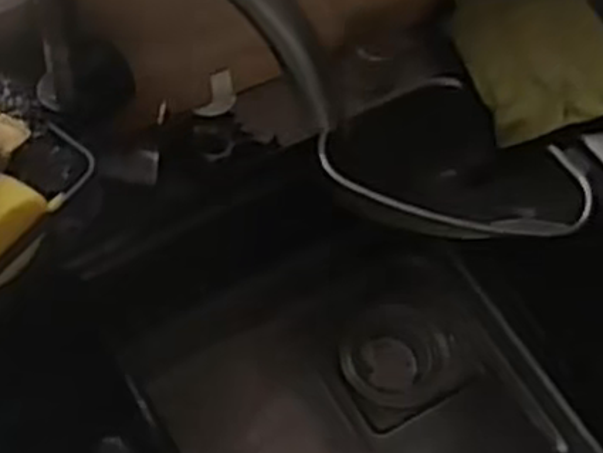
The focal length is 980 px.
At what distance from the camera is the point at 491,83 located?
81.6cm

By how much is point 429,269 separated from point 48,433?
1.359 feet

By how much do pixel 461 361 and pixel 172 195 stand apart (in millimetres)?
364

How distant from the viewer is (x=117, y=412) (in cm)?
74.3

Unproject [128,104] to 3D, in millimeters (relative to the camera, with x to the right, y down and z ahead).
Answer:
(-119, -84, 668)

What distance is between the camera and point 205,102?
0.763m

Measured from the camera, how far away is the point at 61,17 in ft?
1.857

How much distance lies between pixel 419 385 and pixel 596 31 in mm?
361

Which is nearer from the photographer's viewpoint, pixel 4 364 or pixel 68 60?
pixel 68 60

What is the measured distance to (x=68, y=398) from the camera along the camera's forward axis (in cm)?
74.4

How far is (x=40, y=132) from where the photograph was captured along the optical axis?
0.620 meters

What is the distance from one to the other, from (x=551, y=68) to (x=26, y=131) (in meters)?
0.426

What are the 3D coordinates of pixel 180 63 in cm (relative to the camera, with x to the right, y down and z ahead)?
(-9.2, -12.2, 73.6)

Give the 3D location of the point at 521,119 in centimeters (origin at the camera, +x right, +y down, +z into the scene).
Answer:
(16.9, -8.2, 80.7)

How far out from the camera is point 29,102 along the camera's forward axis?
0.617 m

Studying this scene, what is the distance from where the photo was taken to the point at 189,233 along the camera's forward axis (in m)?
0.763

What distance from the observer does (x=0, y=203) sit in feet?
1.840

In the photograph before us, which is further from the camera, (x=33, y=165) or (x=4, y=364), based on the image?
(x=4, y=364)

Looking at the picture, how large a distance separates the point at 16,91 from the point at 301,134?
0.257 metres
